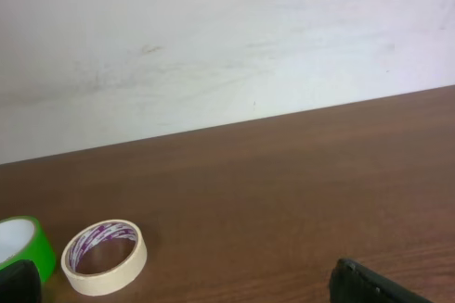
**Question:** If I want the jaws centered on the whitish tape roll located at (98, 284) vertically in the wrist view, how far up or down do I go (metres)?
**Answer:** Down 0.162 m

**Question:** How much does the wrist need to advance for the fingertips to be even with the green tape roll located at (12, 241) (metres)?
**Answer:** 0.213 m

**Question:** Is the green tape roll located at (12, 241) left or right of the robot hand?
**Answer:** Left

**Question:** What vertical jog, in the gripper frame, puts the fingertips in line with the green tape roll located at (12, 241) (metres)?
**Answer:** Down 0.166 m

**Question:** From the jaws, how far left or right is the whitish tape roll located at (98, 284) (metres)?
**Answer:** Left 0.088 m

